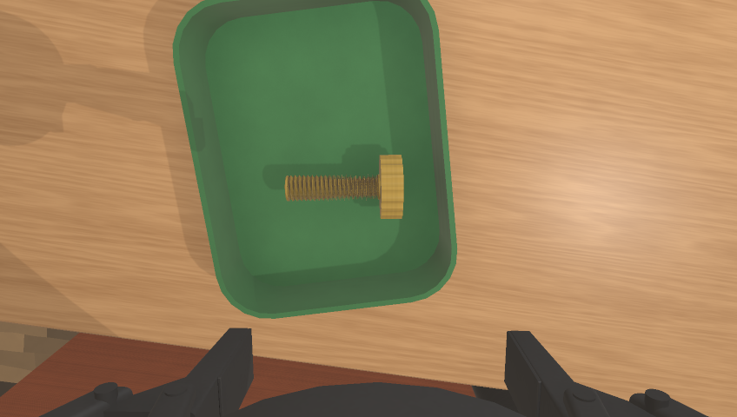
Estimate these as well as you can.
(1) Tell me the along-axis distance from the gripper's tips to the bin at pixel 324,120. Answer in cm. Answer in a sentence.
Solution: The fingertips would draw level with the bin at pixel 324,120 after a forward move of 24.7 cm.
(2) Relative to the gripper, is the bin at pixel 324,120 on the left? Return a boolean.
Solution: True
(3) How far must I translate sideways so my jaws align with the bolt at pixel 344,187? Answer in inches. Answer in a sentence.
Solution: The left/right displacement of the bolt at pixel 344,187 relative to the tool tip is 1.0 in to the left.
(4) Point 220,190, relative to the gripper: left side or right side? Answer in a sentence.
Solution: From the hand's current position, point 220,190 is to the left.
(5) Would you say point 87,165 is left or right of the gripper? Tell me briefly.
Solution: In this image, point 87,165 sits on the gripper's left.
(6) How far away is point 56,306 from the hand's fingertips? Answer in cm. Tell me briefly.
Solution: Right now, point 56,306 is 37.6 cm from the gripper tips.
